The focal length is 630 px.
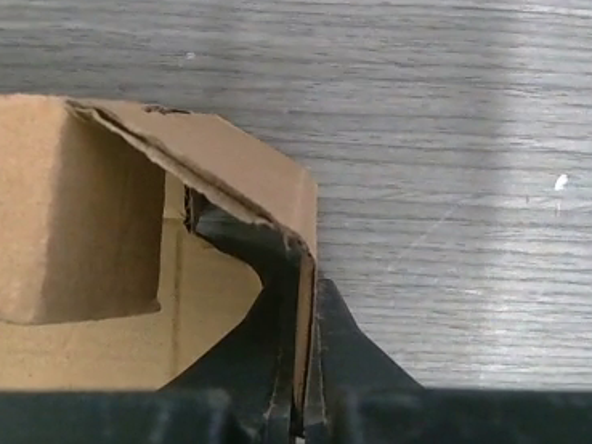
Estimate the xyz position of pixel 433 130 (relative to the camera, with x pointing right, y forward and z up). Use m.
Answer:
(0.033, 0.147, 0.022)

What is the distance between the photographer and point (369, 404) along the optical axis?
0.035 meters

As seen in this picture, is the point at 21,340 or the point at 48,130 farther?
the point at 21,340

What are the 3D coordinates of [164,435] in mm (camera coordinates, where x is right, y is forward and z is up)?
(-7, 34, -11)

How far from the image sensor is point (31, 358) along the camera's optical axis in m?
0.150

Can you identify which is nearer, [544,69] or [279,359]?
[279,359]

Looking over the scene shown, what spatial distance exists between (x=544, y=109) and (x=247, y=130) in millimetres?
70

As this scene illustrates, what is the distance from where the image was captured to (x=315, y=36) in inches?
5.70

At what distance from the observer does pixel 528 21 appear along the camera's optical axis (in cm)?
14.4

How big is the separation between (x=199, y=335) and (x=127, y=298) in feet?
0.117

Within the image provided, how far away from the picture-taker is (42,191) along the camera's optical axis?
0.262 feet

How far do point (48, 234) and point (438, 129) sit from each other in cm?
9.6

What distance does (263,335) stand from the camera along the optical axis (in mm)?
105

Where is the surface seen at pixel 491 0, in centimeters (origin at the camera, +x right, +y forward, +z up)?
(4.5, 14.3, 5.1)

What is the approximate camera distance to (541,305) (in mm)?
152

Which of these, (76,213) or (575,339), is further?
(575,339)

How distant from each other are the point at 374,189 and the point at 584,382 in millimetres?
71

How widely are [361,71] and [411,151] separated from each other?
0.072ft

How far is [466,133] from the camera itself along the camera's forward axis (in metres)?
0.147

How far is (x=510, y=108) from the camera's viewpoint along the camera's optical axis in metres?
0.146

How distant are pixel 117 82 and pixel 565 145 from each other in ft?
0.349
